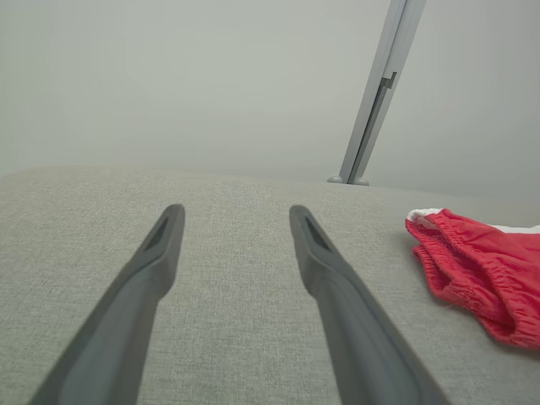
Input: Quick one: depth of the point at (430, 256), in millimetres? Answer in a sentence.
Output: In this image, the depth of the point at (430, 256) is roughly 261 millimetres.
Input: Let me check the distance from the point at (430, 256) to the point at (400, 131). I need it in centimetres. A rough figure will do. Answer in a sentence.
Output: A string stretched from the point at (430, 256) to the point at (400, 131) would measure 51 centimetres.
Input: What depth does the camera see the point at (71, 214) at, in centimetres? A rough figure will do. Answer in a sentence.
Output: Looking through the camera, the point at (71, 214) is about 28 centimetres away.
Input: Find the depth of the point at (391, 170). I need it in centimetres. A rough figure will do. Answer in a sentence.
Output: The point at (391, 170) lies at roughly 75 centimetres from the camera.
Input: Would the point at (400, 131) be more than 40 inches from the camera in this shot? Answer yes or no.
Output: no
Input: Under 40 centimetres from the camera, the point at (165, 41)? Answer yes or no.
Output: no
